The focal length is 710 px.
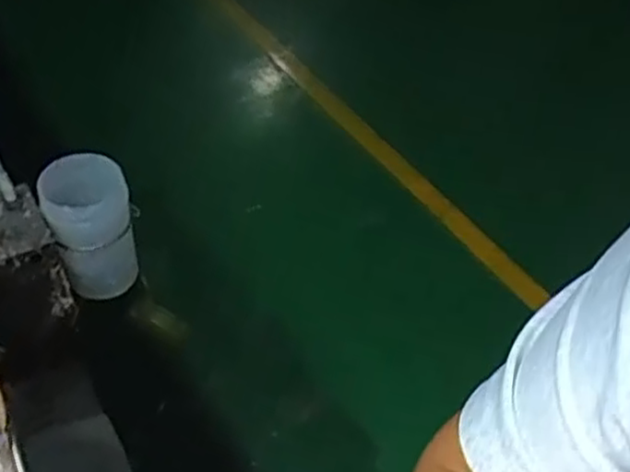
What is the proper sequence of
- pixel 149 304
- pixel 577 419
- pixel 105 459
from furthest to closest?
pixel 105 459, pixel 149 304, pixel 577 419

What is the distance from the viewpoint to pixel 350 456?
3.983 ft

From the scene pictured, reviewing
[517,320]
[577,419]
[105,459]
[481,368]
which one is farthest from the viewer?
[517,320]

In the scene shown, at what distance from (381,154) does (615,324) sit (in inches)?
74.41

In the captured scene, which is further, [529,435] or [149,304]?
[149,304]

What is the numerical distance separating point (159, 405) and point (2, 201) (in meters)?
0.623

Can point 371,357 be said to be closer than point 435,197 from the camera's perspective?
Yes

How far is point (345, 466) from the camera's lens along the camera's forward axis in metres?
1.210

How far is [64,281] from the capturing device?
25.55 inches

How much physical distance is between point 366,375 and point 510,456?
136.6cm

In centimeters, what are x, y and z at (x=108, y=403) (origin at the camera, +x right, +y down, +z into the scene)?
(-33.6, 27.2, 116.6)

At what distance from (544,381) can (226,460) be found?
3.355 feet

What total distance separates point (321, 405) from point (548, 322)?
3.279 ft

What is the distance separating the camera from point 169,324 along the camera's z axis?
85.9cm

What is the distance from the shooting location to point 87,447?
99.1 cm

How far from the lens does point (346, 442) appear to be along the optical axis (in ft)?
4.000

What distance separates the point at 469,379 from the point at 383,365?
191 millimetres

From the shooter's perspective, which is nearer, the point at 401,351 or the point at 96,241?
the point at 96,241

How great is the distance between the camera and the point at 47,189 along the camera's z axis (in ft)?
2.050

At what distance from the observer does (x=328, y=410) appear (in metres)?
1.246

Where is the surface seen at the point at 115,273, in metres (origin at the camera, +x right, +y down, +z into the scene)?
(-0.191, 0.036, 0.687)

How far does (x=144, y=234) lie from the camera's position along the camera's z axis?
154.3cm

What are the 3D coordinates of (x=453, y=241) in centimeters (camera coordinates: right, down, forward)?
(37.9, 1.6, 192.8)
